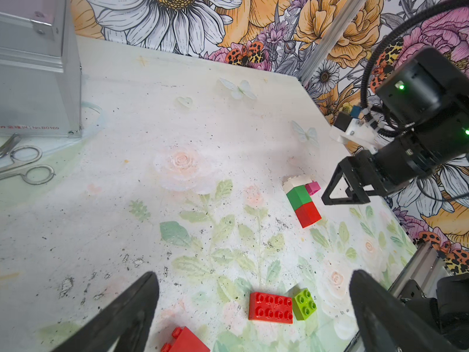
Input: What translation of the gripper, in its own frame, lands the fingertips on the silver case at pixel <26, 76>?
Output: Left 25.7 centimeters, up 7.6 centimeters and forward 17.9 centimeters.
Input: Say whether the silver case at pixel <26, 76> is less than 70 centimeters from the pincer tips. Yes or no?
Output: Yes.
